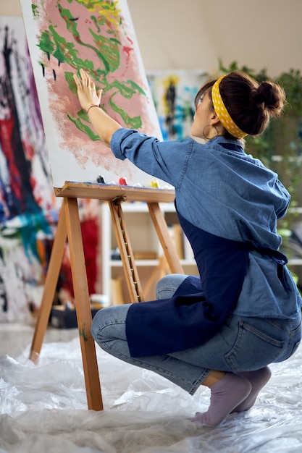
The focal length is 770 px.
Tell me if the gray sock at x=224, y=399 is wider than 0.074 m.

yes

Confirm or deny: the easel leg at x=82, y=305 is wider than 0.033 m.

yes

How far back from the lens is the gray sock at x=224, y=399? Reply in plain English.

I'd estimate 2.52 m.

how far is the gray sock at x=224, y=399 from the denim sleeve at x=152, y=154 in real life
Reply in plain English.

roughly 0.84 m

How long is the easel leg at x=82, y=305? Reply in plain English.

close to 0.78 m

